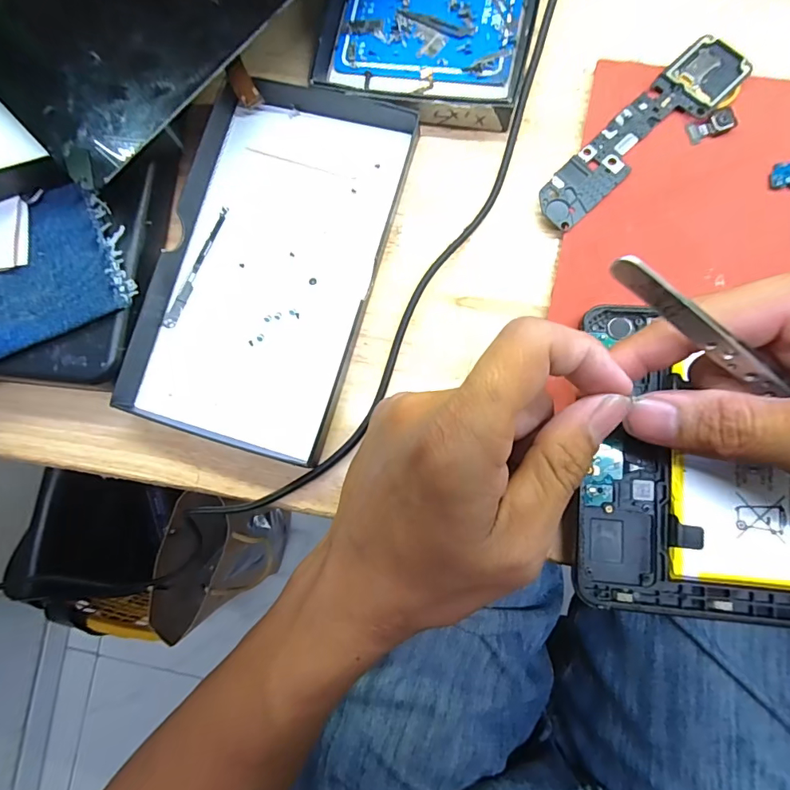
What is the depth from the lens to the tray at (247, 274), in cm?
21.6
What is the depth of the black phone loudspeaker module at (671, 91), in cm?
20.4
